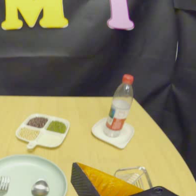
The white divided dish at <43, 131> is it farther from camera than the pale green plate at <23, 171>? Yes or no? Yes
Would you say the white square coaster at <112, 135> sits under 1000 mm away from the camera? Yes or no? Yes
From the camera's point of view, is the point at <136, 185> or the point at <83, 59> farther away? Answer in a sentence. For the point at <83, 59> versus the point at <136, 185>, the deeper object is the point at <83, 59>.
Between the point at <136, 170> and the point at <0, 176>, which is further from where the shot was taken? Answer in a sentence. Comparing the point at <0, 176> with the point at <136, 170>, the object at greater depth is the point at <136, 170>.
